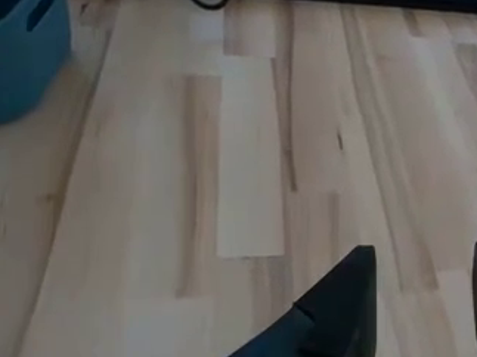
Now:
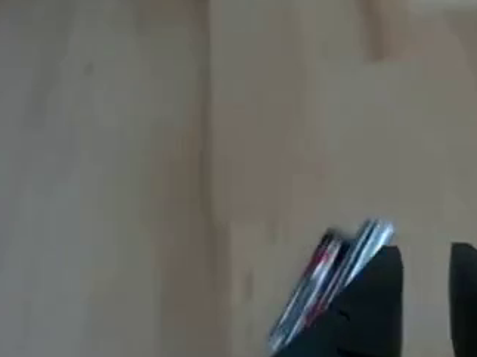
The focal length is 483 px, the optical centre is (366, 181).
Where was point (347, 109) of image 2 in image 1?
[143, 341]
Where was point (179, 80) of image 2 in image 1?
[10, 300]
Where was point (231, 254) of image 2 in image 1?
out of view
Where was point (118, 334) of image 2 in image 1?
out of view
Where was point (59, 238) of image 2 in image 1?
out of view
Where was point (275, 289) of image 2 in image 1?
out of view
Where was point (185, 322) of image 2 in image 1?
out of view
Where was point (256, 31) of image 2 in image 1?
[90, 260]
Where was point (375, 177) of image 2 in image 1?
out of view
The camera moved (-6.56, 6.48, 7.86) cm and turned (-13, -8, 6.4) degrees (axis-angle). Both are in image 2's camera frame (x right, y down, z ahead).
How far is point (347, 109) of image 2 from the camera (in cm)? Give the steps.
In image 1: (143, 341)
Lens distortion: small
Without the rotation = (143, 341) rotated by (13, 8, -6.4) degrees = (240, 239)
Disparity in y = 239 - 109 = 130 px
Pixels from centre = 239 - 181 = 58 px
Depth = (focal length × move down - pixels from centre × move ahead) / disparity = (483 × 6.48 - 58 × 7.86) / 130 = (3129.84 - 455.88) / 130 = 2673.96 / 130 = 20.6 cm
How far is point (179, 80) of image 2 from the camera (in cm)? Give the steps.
In image 1: (10, 300)
Lens distortion: small
Without the rotation = (10, 300) rotated by (13, 8, -6.4) degrees = (122, 214)
Disparity in y = 214 - 80 = 134 px
Pixels from centre = 214 - 181 = 33 px
Depth = (focal length × move down - pixels from centre × move ahead) / disparity = (483 × 6.48 - 33 × 7.86) / 134 = (3129.84 - 259.38) / 134 = 2870.46 / 134 = 21.4 cm
